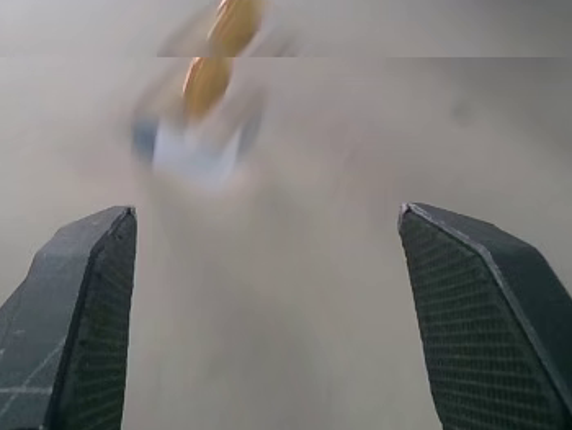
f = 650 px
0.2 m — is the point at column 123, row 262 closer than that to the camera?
yep
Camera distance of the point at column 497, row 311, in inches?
I'd say 2.9 in.
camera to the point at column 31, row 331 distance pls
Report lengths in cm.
6.5 cm, roughly.
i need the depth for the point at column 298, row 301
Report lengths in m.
Somewhere near 0.153 m.
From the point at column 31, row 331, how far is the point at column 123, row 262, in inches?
I get 1.0 in.
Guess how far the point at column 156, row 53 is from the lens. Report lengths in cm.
Close to 21.2 cm.
